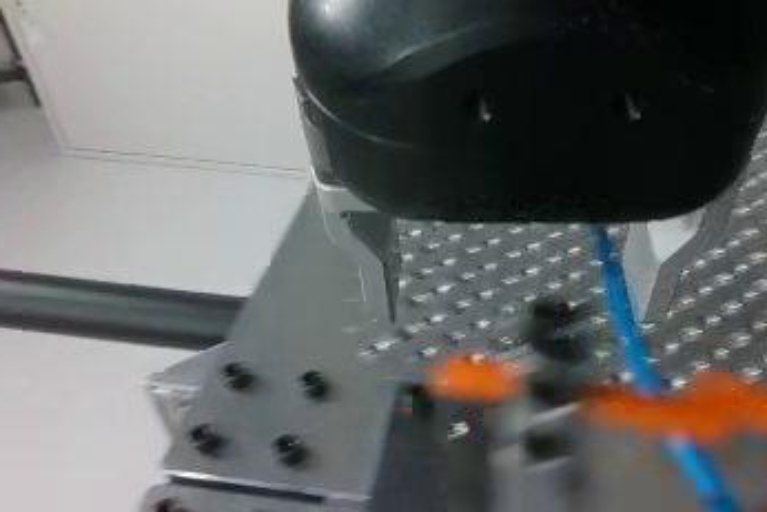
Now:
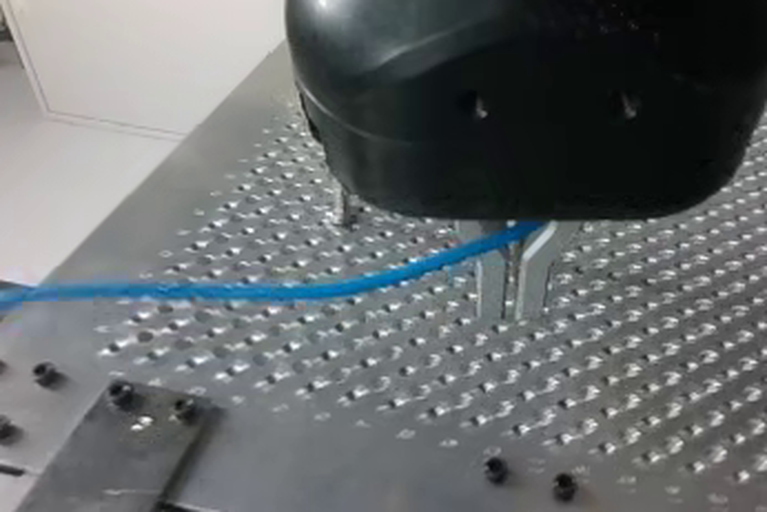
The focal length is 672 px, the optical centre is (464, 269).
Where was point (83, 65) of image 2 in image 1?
[104, 97]
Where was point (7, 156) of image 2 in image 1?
[30, 196]
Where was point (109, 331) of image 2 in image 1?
[353, 332]
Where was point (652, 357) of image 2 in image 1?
out of view
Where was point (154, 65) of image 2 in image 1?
[179, 92]
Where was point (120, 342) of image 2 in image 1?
[370, 343]
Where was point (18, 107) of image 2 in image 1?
[35, 146]
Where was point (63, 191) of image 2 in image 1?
[94, 228]
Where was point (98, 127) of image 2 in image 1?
[121, 161]
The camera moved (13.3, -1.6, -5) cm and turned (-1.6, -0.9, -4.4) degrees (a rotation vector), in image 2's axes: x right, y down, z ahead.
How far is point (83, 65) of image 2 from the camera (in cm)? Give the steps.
In image 1: (104, 97)
Lens distortion: small
With the camera's turn undone = (104, 97) rotated by (1.6, 0.9, 4.4) degrees = (130, 52)
Parallax in x = 130 - 83 = 47 px
Pixels from centre = 130 - 464 = -334 px
Depth = (focal length · move right - pixels from centre · move ahead) / parallax = (672 · 13.3 - (-334) · (-5)) / 47 = (8937.6 - 1670) / 47 = 7267.6 / 47 = 154.6 cm
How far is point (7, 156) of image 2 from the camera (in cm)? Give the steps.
In image 1: (30, 196)
Lens distortion: small
With the camera's turn undone = (30, 196) rotated by (1.6, 0.9, 4.4) degrees = (51, 145)
Parallax in x = 51 - 7 = 44 px
Pixels from centre = 51 - 464 = -413 px
Depth = (focal length · move right - pixels from centre · move ahead) / parallax = (672 · 13.3 - (-413) · (-5)) / 44 = (8937.6 - 2065) / 44 = 6872.6 / 44 = 156.2 cm
